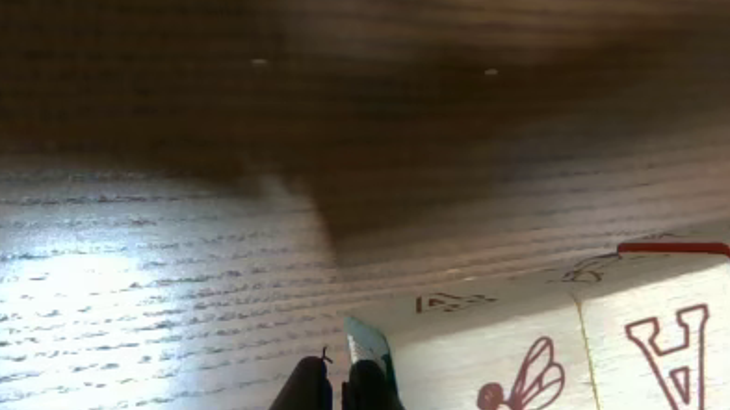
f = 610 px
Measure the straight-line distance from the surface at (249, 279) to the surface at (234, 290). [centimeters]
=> 0.4 cm
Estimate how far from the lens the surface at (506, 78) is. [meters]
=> 0.131 m
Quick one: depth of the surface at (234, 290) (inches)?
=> 4.8 in
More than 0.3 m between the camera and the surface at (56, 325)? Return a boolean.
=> false
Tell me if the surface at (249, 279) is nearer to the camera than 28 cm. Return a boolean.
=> true
